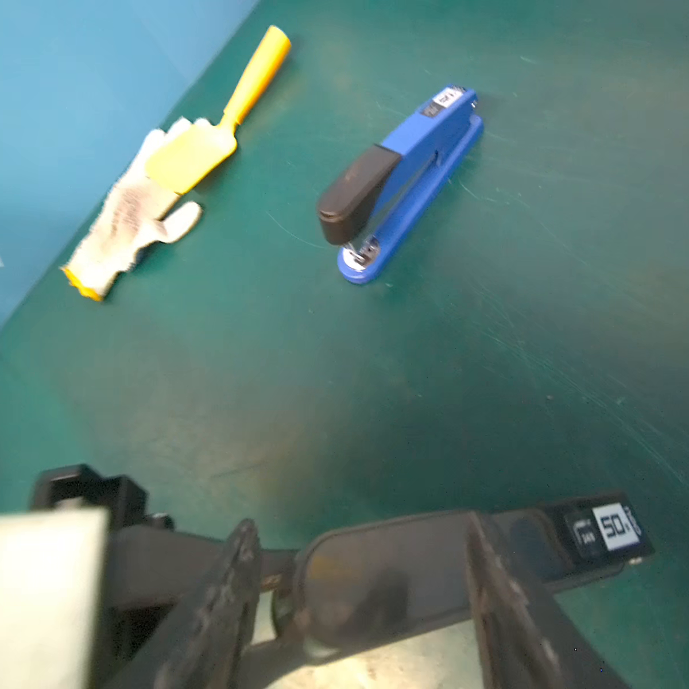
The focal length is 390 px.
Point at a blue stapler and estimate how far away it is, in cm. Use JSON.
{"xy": [380, 194], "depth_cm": 25.0}
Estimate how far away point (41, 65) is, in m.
0.42
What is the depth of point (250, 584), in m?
0.09
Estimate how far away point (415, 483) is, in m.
0.22
